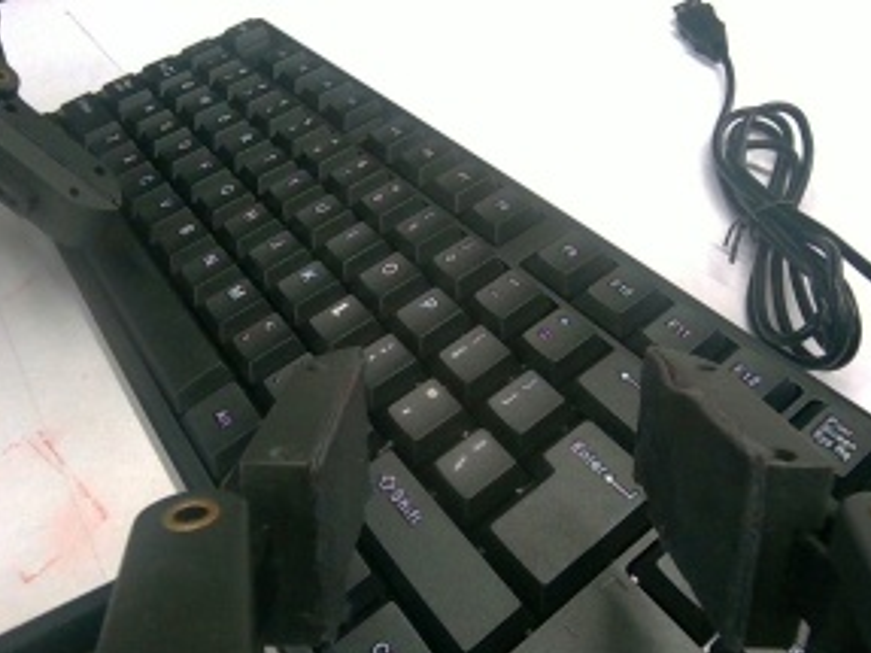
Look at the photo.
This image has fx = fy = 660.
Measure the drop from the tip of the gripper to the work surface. 5.5 cm
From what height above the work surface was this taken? 14.7 cm
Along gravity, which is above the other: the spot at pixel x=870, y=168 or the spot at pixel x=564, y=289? the spot at pixel x=564, y=289
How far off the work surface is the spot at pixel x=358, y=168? 2.2 cm
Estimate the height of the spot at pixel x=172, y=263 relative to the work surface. 1.8 cm
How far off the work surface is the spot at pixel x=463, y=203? 2.1 cm
